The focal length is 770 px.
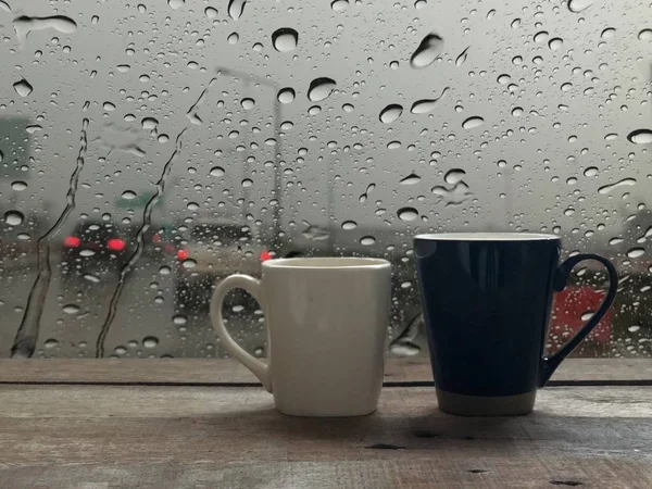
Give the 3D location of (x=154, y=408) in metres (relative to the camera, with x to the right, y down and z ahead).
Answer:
(-0.14, 0.13, 0.61)

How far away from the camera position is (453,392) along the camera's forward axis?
60 centimetres

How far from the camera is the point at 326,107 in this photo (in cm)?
93

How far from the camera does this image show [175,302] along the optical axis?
3.07 feet

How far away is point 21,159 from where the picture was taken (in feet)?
3.09

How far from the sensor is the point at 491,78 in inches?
36.6

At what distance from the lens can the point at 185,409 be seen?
609 millimetres

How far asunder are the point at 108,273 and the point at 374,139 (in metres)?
0.36

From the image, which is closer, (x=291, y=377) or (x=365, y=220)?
(x=291, y=377)

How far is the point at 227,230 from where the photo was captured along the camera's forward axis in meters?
0.93

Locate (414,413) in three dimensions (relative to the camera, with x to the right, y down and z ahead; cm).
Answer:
(7, 13, 60)

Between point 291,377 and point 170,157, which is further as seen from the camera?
point 170,157

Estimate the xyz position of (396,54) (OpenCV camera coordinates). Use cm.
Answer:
(8, -23, 93)

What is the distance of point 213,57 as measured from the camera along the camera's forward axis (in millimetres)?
933

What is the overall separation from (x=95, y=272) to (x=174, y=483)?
0.54 meters

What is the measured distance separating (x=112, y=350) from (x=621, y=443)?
62 centimetres

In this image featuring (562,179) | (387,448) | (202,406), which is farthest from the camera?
(562,179)

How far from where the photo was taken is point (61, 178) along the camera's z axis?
0.93 metres

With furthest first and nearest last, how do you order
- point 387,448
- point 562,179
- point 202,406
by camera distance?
1. point 562,179
2. point 202,406
3. point 387,448

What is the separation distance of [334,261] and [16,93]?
0.52 m

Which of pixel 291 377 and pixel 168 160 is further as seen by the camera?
pixel 168 160

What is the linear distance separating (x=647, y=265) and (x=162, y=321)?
0.59m

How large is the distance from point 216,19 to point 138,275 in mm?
325
